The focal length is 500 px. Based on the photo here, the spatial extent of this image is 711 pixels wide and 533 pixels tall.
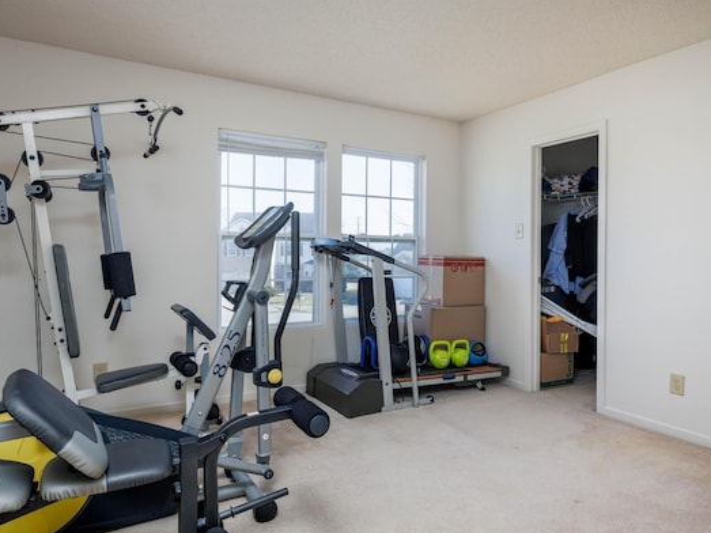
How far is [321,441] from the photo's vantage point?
296 centimetres

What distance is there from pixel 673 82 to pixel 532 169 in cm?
118

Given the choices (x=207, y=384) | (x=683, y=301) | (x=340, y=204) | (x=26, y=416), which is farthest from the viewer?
(x=340, y=204)

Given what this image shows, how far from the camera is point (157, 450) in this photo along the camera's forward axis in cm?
155

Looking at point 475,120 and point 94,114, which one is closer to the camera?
point 94,114

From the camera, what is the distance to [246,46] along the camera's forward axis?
10.1 ft

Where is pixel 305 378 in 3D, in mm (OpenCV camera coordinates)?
(-398, 895, 3998)

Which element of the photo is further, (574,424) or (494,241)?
(494,241)

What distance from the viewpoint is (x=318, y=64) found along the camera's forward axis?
3.33 metres

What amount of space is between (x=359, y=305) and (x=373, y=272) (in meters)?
0.42

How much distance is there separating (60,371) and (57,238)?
845mm

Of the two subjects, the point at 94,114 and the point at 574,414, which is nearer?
the point at 94,114

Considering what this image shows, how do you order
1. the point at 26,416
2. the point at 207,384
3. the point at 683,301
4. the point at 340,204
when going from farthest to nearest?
the point at 340,204 → the point at 683,301 → the point at 207,384 → the point at 26,416

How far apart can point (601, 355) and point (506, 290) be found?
3.33 feet

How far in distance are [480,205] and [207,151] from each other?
243cm

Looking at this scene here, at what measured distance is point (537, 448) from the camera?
2.86 metres

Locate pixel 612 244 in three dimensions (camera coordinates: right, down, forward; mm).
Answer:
(1801, -157, 3431)

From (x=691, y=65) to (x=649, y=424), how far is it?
88.8 inches

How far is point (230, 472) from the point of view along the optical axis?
8.19ft

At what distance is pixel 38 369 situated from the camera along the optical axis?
313 cm

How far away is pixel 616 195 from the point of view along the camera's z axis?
11.2 ft

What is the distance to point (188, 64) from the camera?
3.38m

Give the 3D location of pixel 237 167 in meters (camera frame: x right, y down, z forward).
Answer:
(-0.89, -0.74, 3.79)
